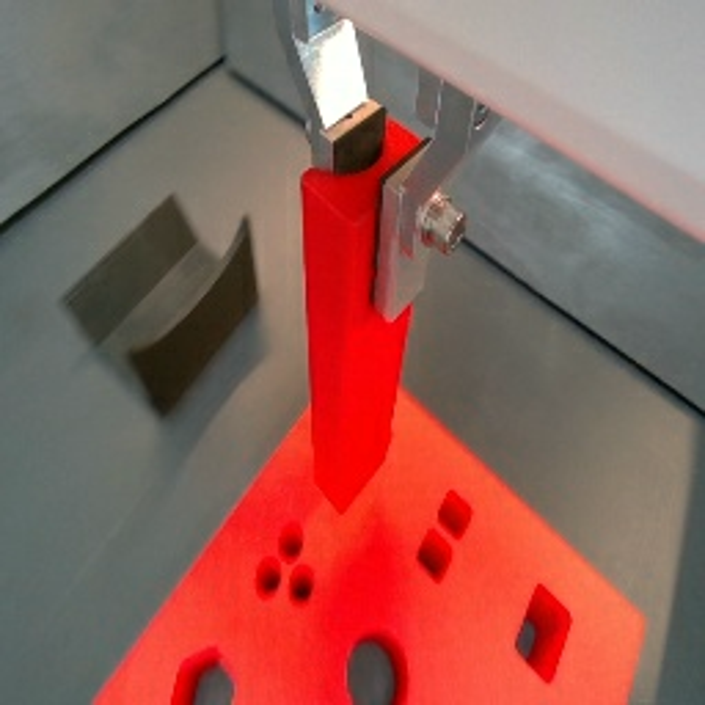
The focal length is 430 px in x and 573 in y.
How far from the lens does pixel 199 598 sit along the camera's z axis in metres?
0.247

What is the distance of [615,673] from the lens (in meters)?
0.244

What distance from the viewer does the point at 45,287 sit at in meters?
0.387

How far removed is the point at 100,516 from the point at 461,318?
1.055 feet

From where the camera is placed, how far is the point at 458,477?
28.7 centimetres

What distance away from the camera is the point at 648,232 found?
1.210 ft

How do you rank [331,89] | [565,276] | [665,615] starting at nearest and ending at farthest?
[331,89] < [665,615] < [565,276]

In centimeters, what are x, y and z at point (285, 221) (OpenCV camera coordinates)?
(-6.0, -10.2, 43.8)

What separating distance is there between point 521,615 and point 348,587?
0.104 m

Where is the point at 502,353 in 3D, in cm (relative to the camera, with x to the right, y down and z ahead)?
(14.3, -0.1, 39.0)

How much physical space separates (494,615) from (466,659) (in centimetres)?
2.6

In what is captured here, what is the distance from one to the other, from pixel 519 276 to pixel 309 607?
0.310m

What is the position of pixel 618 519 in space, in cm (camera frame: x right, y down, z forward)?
(21.4, 9.6, 33.4)

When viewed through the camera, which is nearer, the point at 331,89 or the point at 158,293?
the point at 331,89

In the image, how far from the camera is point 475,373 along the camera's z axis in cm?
38.0

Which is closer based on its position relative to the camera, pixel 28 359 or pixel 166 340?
pixel 166 340

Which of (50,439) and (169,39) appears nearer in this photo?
(50,439)

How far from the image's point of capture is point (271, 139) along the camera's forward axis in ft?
1.601

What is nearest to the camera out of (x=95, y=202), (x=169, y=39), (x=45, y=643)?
(x=45, y=643)

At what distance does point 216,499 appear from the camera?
1.051ft

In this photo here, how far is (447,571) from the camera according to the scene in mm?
262

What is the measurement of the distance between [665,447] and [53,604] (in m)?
0.477

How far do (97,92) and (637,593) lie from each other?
599 millimetres
